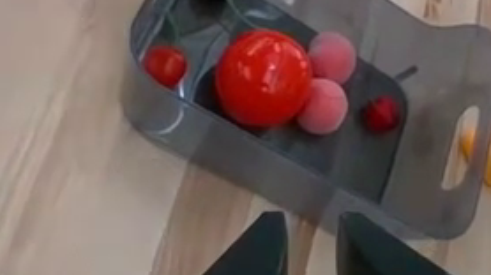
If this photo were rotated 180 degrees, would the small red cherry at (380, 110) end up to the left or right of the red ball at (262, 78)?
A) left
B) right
A
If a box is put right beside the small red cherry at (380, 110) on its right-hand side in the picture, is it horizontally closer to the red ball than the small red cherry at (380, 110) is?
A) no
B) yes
A
